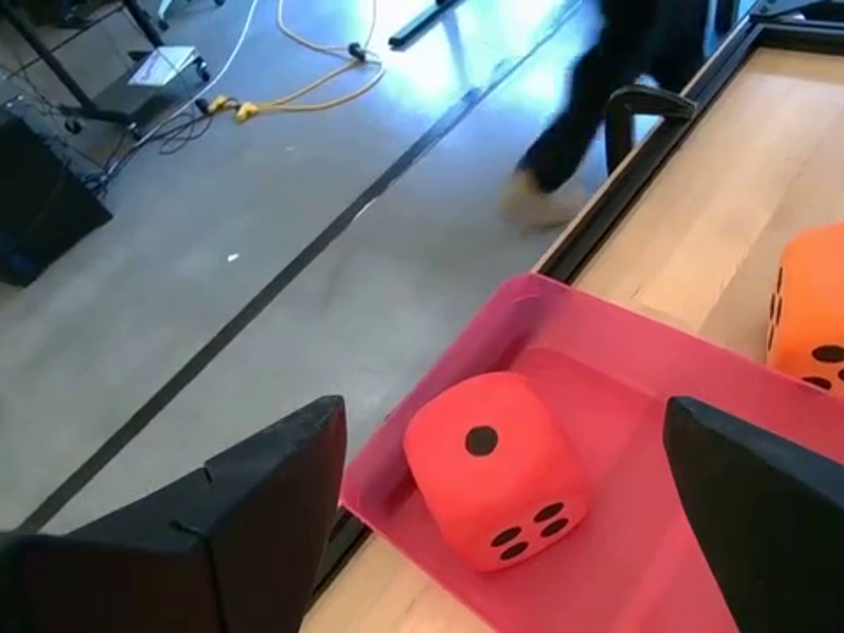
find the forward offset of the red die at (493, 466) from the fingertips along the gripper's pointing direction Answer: 5.7 in
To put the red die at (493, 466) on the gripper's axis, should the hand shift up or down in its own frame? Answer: down
